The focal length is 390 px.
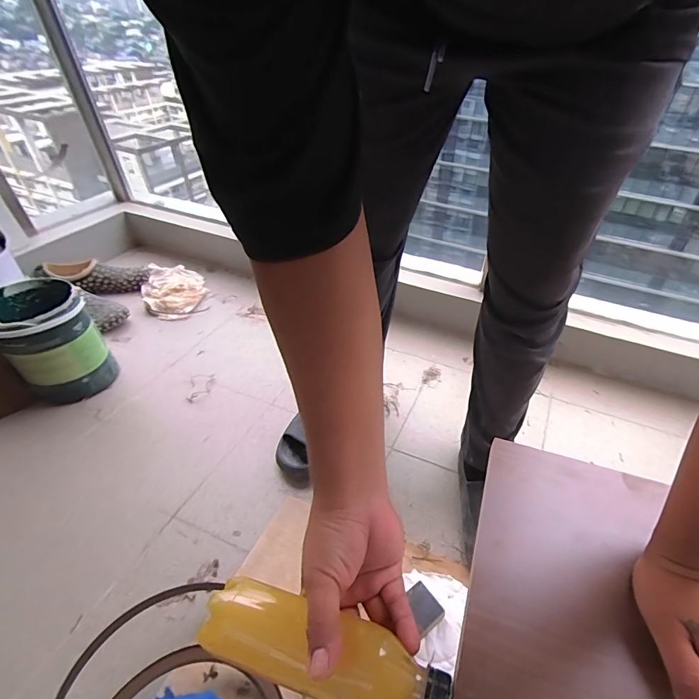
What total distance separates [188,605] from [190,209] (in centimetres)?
119.4

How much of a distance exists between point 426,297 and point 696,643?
0.931 m

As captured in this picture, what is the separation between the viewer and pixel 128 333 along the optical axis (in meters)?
1.091

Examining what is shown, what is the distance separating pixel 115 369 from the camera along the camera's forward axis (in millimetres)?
983

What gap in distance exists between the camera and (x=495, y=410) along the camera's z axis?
0.621 m

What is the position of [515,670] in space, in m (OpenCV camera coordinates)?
(0.122, 0.237, 0.259)

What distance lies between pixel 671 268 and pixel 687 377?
27.7 cm

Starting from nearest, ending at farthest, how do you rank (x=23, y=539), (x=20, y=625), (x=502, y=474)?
1. (x=502, y=474)
2. (x=20, y=625)
3. (x=23, y=539)

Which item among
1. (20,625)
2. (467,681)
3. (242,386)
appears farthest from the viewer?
(242,386)

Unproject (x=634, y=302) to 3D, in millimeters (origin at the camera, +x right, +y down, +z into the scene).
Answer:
(691, -109, 890)

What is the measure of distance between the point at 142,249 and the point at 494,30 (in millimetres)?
1239

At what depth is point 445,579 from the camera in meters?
0.604

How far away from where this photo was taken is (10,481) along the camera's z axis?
0.789 metres

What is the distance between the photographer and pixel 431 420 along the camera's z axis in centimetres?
88.0

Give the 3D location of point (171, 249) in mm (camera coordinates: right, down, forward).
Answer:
(-550, -304, 1355)

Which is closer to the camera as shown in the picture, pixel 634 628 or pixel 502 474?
pixel 634 628

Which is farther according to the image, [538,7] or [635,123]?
[635,123]

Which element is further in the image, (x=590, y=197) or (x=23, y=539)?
(x=23, y=539)

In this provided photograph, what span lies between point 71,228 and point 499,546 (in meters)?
1.414

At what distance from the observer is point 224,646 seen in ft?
0.937

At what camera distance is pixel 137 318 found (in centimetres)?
113.2

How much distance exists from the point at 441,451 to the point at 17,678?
0.733 metres

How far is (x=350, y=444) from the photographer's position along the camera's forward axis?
0.319m
